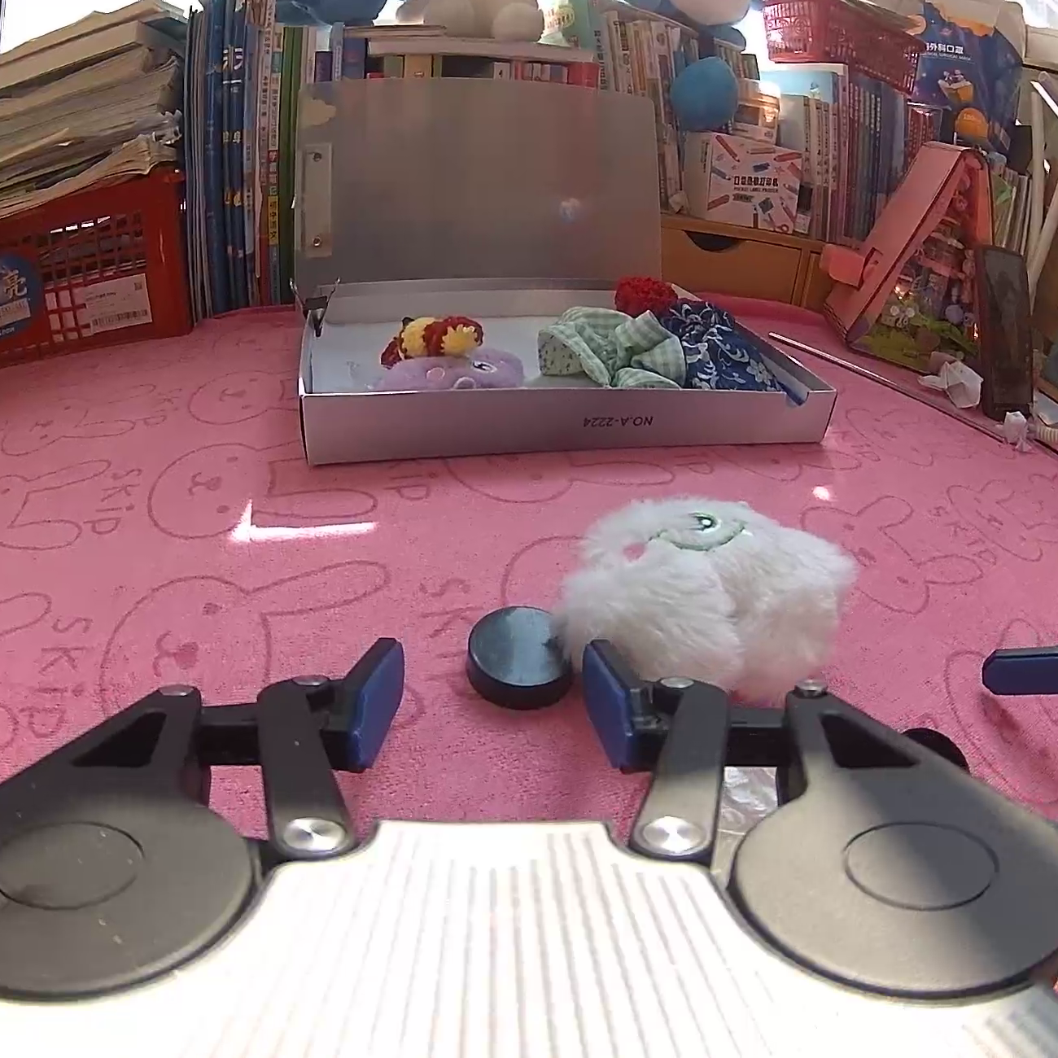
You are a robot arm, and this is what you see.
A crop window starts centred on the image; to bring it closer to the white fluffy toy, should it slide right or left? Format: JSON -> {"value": "right"}
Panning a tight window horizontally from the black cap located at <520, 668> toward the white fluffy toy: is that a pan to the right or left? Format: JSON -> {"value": "right"}
